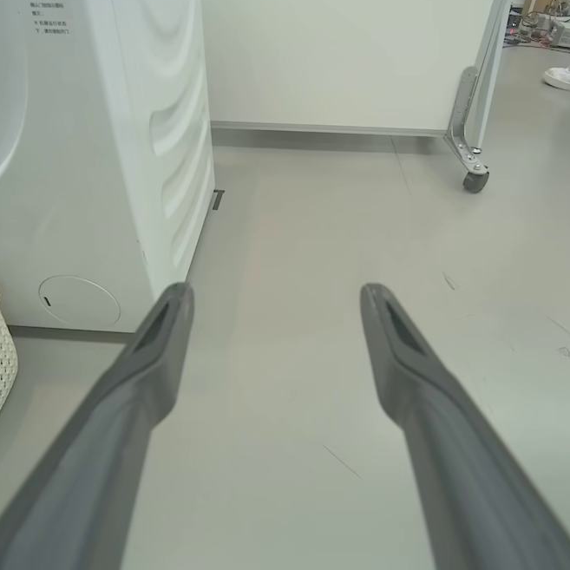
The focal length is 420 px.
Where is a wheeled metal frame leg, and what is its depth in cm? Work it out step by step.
Position in the image: (466, 152)
Edges: (459, 84), (470, 191)
Apparent size = √((470 - 459)² + (191 - 84)²) = 108 px
True size ≈ 26.1 cm
Depth = focal length · true size / apparent size = 420 · 26.1 / 108 = 101.5 cm
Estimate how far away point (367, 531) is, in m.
0.45
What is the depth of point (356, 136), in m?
1.23
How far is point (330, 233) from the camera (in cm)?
87.4
